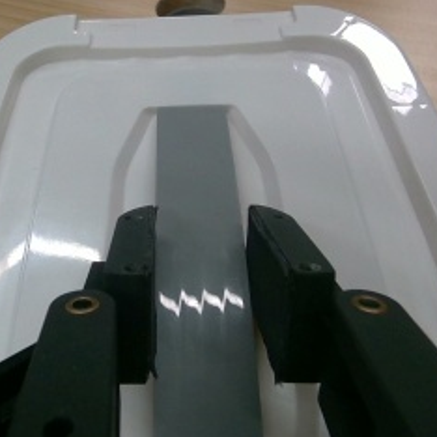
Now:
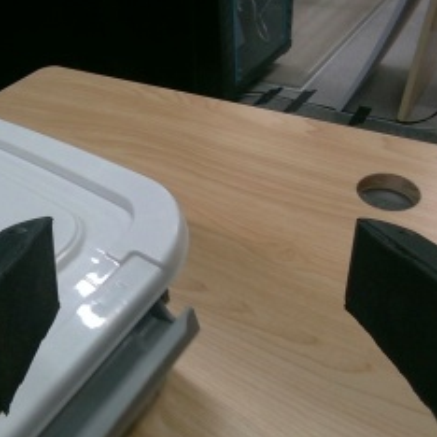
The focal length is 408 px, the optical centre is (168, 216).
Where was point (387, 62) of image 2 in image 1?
out of view
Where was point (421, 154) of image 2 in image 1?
out of view
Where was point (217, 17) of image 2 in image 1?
out of view
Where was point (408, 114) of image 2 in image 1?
out of view
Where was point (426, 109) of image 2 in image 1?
out of view
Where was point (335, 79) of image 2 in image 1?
out of view
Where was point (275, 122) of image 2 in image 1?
out of view
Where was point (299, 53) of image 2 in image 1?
out of view
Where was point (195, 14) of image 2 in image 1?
out of view
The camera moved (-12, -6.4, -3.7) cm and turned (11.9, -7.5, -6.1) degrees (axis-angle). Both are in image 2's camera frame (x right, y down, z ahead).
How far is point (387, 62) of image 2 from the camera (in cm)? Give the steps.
Same point in image 1: out of view, so can't triangulate
Estimated depth ~ 177.3 cm
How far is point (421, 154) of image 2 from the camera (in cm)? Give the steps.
Same point in image 1: out of view, so can't triangulate
Estimated depth ~ 37.4 cm
